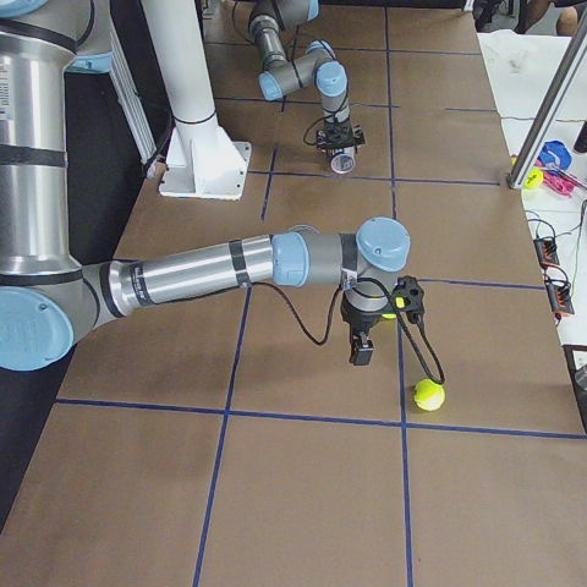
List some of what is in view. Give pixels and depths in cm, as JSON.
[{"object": "crumpled white tissue", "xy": [510, 51], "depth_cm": 210.7}, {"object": "blue and pink cloth", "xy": [557, 153], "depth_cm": 168.0}, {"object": "spare yellow tennis ball", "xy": [533, 179], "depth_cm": 155.1}]
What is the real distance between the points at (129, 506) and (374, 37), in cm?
198.4
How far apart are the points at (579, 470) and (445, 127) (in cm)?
117.0
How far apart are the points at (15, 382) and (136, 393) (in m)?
0.277
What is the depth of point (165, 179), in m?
1.446
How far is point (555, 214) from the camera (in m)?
1.511
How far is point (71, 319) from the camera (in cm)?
59.6
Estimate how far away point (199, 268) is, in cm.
73.4
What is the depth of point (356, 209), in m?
1.387
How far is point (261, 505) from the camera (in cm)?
91.3
